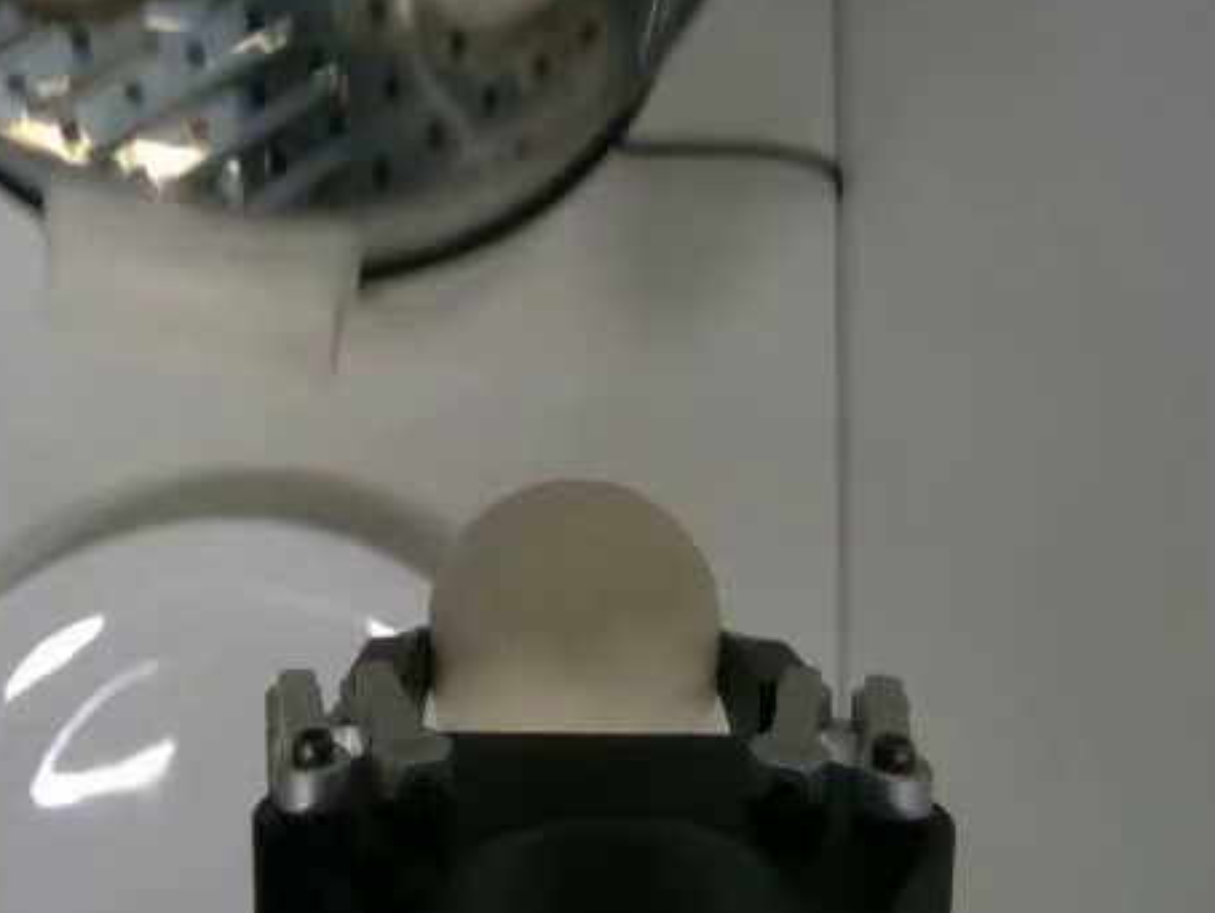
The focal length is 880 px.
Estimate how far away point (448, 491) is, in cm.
44.7
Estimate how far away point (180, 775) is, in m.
0.408
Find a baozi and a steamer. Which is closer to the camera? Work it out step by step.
Baozi: pixel (571, 603), depth ≈ 21.4 cm
Steamer: pixel (242, 145), depth ≈ 30.5 cm
Compare the depths: 21.4 < 30.5
Answer: baozi
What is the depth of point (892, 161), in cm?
51.5
